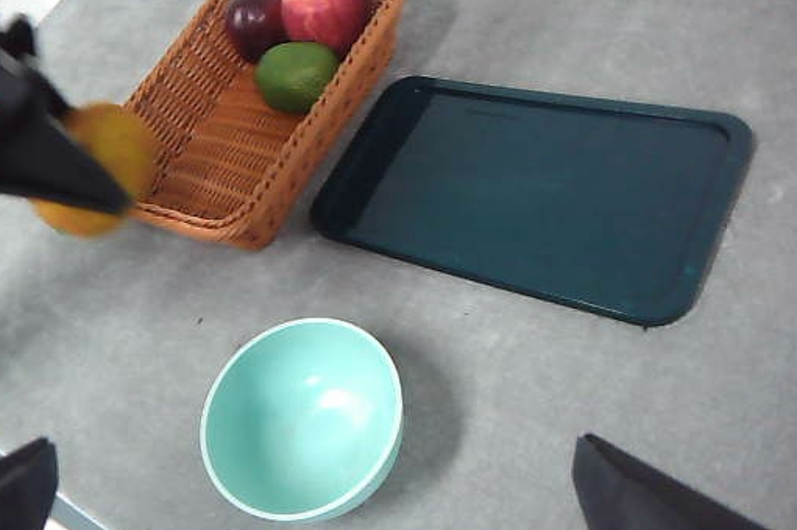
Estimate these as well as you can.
- how far sideways is the dark tray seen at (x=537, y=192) from the tool tip
[A] left 15 cm
[B] right 15 cm
- B
- how far is the dark tray in front of gripper along the direction its pointing
[A] 36 cm
[B] 21 cm
- A
